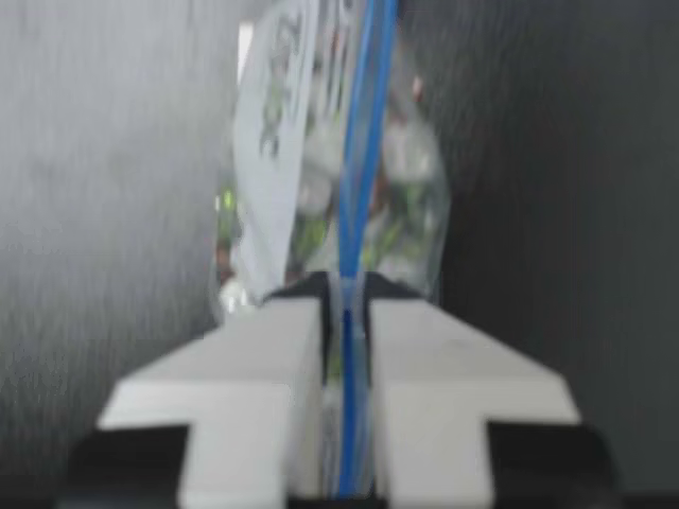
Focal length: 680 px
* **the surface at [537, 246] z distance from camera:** 30 cm
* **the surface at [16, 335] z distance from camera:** 28 cm
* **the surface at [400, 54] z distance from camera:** 27 cm
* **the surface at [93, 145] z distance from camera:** 27 cm
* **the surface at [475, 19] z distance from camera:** 28 cm
